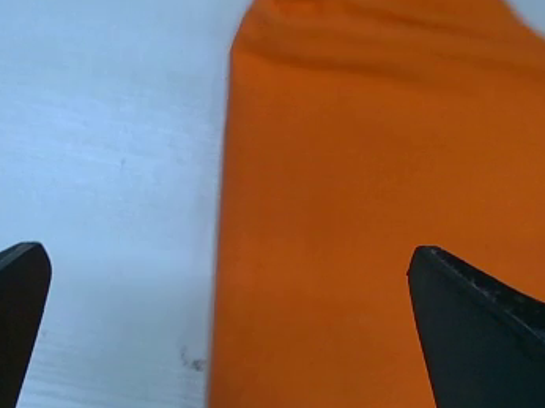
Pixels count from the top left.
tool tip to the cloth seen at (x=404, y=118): 23.2 centimetres
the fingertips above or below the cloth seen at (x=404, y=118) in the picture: below
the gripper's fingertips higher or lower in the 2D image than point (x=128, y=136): lower
